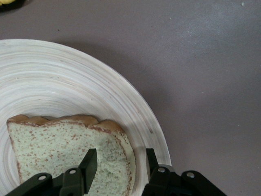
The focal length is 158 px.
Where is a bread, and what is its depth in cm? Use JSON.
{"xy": [57, 154], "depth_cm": 17.8}
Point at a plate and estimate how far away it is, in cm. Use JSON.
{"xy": [73, 81], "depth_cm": 16.8}
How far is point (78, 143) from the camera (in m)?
0.171
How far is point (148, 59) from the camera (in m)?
0.185
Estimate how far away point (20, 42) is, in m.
0.151
